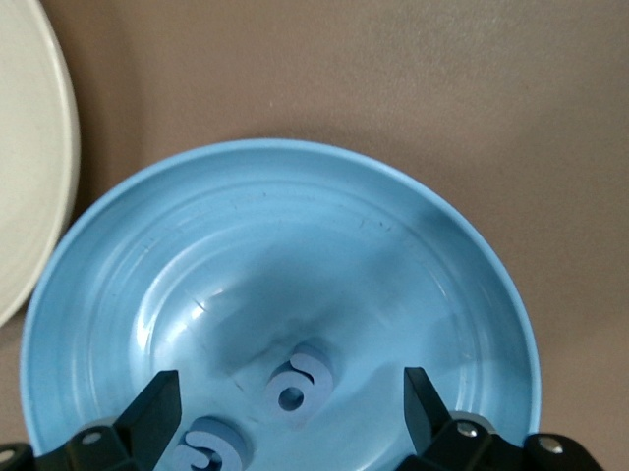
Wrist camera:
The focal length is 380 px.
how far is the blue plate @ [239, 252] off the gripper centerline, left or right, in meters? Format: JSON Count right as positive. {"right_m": -0.02}
